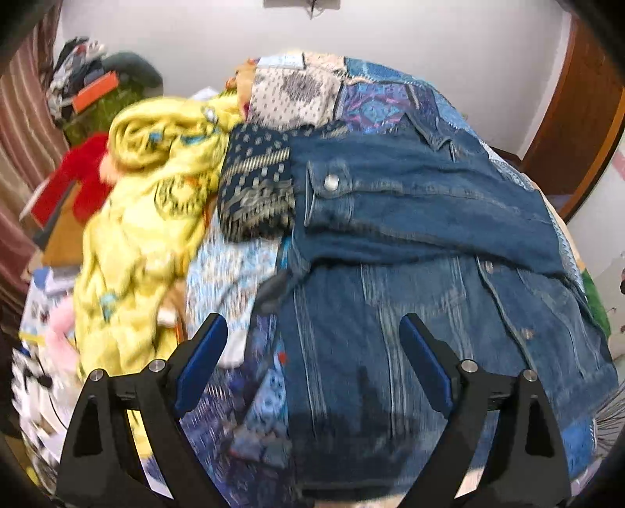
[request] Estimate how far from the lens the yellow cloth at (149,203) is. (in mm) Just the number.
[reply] 284
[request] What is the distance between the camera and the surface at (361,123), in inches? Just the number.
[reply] 17.5
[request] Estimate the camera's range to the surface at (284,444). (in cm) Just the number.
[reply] 15.9
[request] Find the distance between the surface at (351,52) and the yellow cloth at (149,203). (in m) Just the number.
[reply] 1.383
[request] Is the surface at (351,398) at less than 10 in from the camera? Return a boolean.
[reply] True
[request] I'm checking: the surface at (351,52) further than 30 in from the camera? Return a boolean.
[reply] True
